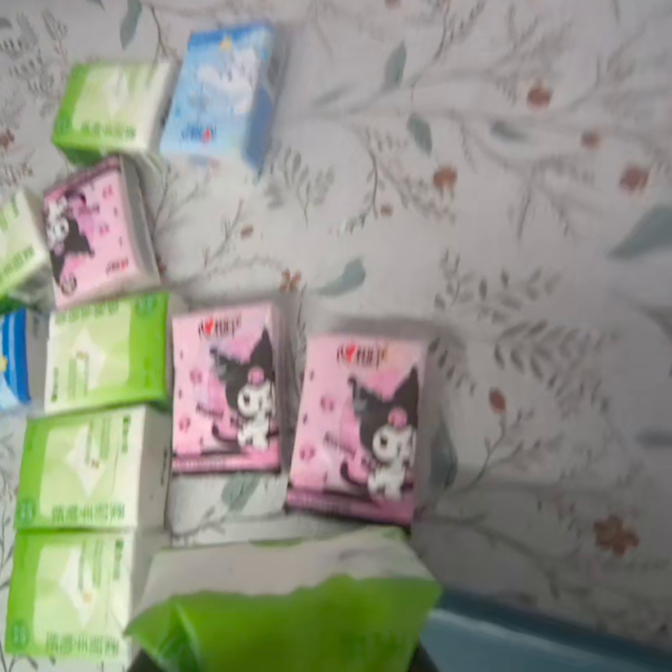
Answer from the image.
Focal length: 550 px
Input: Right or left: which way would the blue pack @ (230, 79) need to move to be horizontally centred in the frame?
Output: right
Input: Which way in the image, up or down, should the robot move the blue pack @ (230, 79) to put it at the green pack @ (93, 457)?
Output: down
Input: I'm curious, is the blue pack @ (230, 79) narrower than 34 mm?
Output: No.
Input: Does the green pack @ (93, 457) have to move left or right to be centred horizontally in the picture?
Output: right
